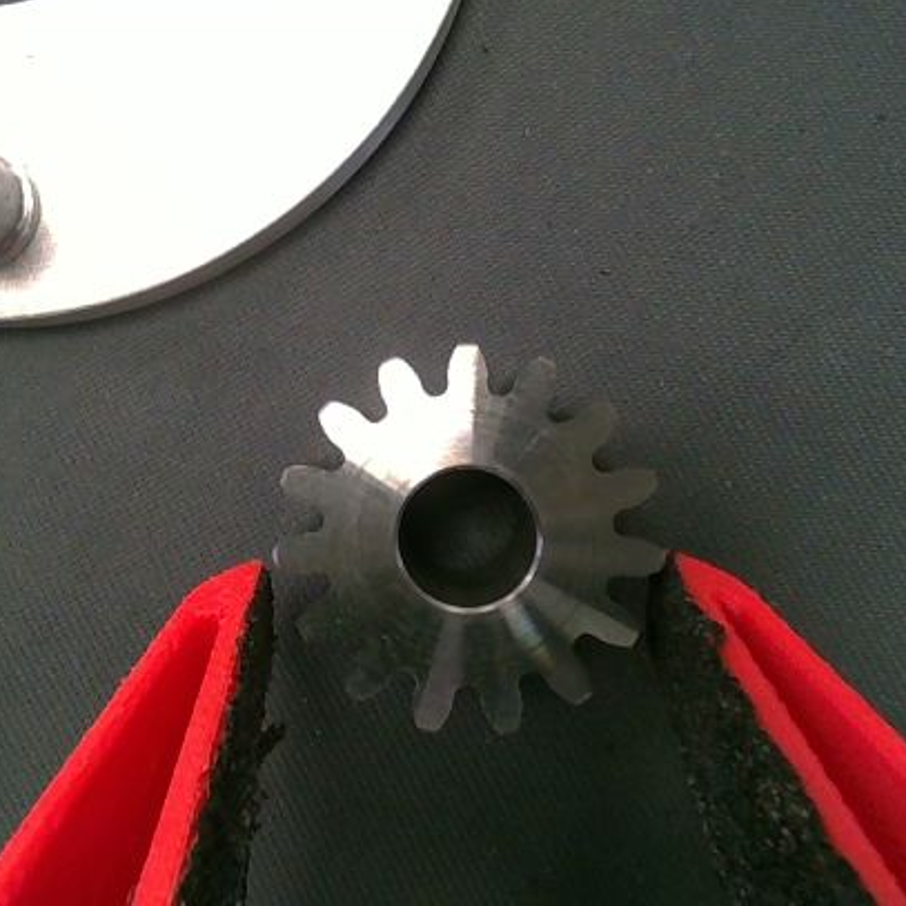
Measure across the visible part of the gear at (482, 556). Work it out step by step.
Real size ~ 3.5 cm
Opposite edges: (383, 421), (586, 698)
Size in the image = sqrt((586 - 383)**2 + (698 - 421)**2) = 343 px
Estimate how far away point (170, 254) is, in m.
0.111
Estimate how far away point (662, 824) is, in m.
0.109
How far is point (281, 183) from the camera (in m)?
0.111
